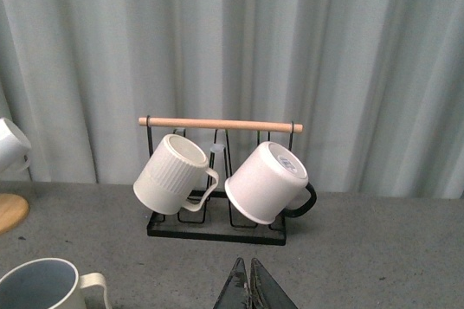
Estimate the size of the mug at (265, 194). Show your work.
Actual span ≈ 11.1 cm
Endpoints: (245, 215), (300, 161)
Span in the image = √((300 − 245)² + (215 − 161)²) = 77 px
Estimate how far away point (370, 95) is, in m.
0.59
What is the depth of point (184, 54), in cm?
60.0
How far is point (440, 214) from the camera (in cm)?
62.3
